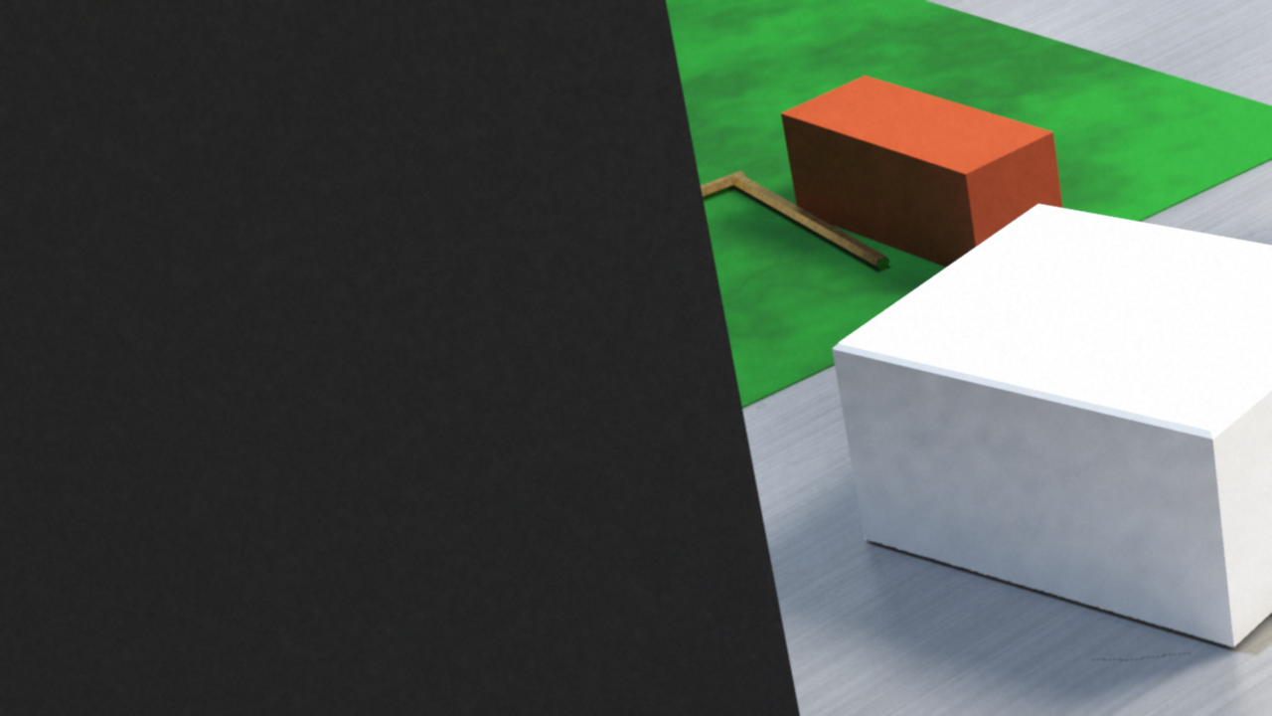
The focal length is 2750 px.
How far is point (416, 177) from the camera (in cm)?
25.4
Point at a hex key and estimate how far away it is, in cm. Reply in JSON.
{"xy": [796, 216], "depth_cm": 55.4}
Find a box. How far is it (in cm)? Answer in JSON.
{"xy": [1079, 419], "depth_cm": 39.6}
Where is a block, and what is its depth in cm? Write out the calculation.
Pixel: (916, 168)
Endpoints: (896, 248), (940, 98)
Apparent size = √((940 − 896)² + (248 − 98)²) = 156 px
Physical size ≈ 3.1 cm
Depth = focal length × physical size / apparent size = 2750 × 3.1 / 156 = 54.6 cm
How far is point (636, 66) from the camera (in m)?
0.266
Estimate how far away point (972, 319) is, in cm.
42.4
